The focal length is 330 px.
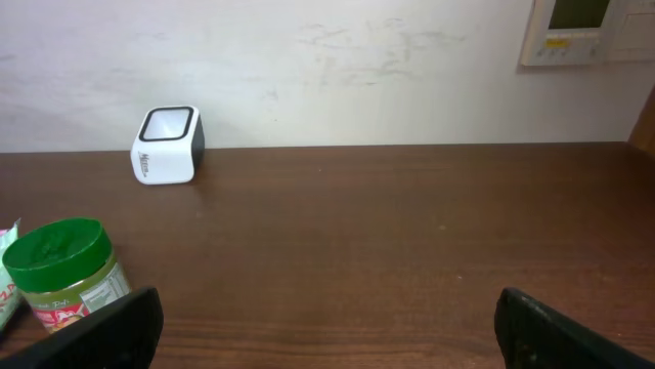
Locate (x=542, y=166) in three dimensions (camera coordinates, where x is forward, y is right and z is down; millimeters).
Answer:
(538, 356, -27)

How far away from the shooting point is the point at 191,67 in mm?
562

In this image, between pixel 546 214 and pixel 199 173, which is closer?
pixel 546 214

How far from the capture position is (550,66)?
55.0 cm

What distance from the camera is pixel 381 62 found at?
552 mm

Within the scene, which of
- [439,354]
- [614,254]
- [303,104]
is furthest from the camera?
[303,104]

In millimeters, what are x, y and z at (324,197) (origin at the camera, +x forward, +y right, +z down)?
(471, 1, 20)

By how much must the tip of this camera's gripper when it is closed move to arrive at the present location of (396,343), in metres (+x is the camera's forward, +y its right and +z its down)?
(0.174, 0.059, 0.096)

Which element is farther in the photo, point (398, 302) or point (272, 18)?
point (272, 18)

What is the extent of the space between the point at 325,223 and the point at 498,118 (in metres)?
0.401

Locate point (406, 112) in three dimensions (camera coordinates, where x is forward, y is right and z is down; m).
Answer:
(0.596, 0.148, -0.127)

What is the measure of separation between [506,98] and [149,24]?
611 mm

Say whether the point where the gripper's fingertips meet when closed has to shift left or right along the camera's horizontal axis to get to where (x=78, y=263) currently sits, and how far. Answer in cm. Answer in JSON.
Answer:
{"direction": "left", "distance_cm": 18.5}

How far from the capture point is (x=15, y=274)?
239 mm

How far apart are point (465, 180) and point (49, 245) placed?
49.7cm

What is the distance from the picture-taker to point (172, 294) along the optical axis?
0.321 meters

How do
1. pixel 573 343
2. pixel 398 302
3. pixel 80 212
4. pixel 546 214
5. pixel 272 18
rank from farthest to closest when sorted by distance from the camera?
pixel 272 18
pixel 80 212
pixel 546 214
pixel 398 302
pixel 573 343

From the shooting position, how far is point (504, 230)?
39.5cm

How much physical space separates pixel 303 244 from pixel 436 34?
399mm

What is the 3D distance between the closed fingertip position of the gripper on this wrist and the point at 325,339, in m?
0.203

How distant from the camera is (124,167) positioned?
575 millimetres

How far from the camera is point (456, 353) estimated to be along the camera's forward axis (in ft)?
0.856

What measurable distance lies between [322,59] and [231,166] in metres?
0.236

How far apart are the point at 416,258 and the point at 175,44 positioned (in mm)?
499

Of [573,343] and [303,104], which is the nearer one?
[573,343]

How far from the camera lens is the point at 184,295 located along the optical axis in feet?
1.051

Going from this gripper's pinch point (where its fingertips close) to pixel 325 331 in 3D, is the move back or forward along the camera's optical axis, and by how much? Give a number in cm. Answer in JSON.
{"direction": "forward", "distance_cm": 18.6}
